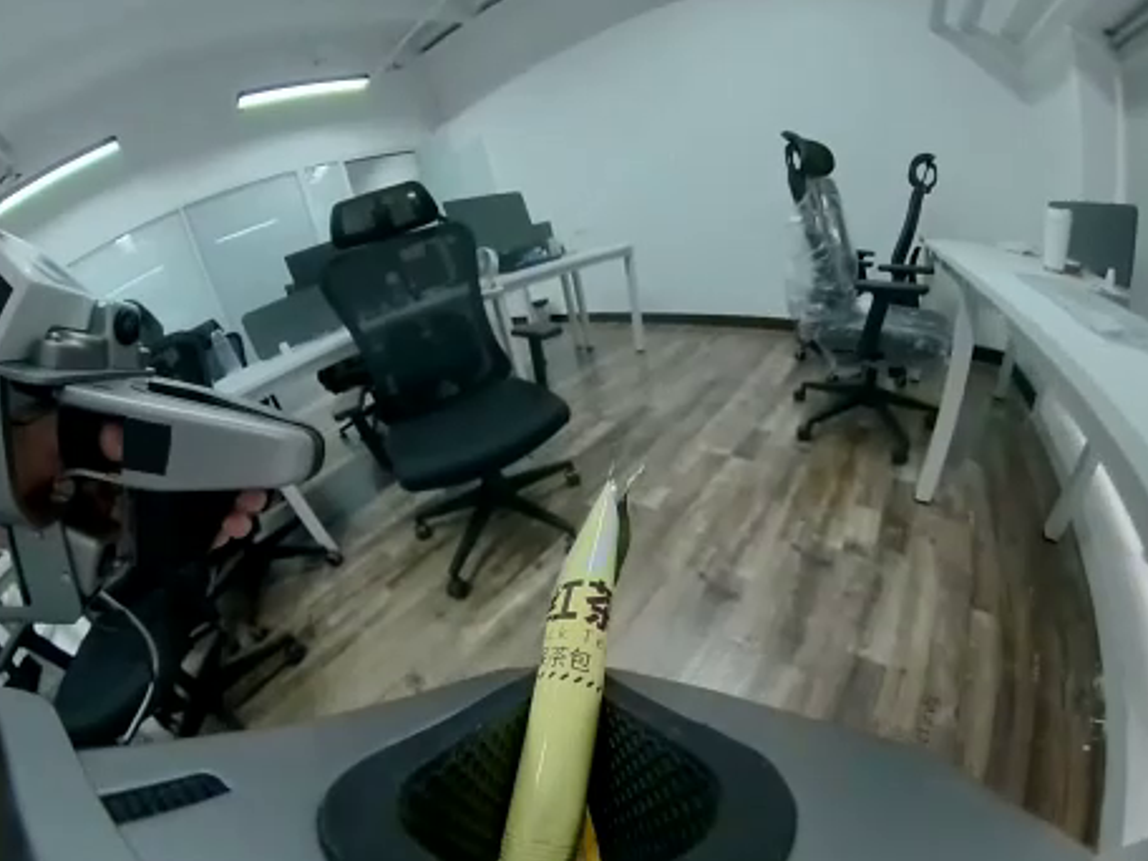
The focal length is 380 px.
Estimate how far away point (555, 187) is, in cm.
291.6
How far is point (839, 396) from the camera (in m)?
1.588
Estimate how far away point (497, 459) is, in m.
0.949
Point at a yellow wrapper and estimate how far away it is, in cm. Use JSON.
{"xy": [557, 751], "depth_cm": 7.4}
